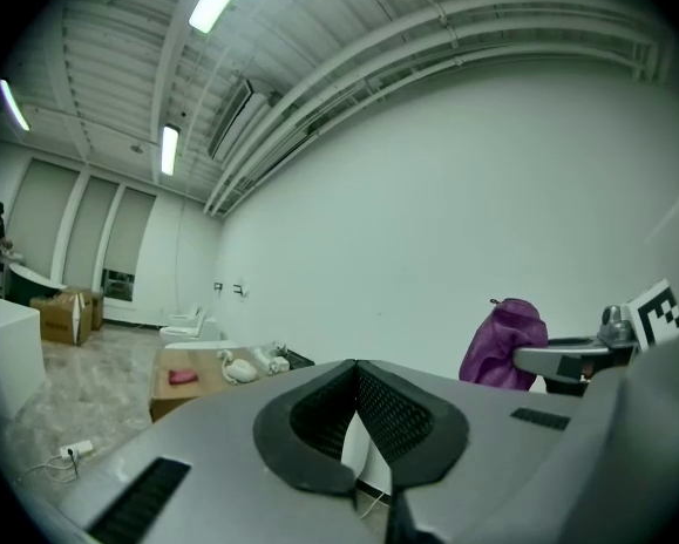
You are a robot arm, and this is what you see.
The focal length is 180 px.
> Give the depth of pixel x=316, y=323 relative to the camera.
[A] 894.9cm [B] 440.6cm [C] 216.9cm [D] 106.8cm
D
> What's the camera depth reading for pixel x=380, y=135?
[A] 102.1cm [B] 179.4cm [C] 58.1cm [D] 315.4cm
A
> distance from camera to pixel x=388, y=189?
[A] 46.7cm [B] 89.6cm [C] 172.2cm
B
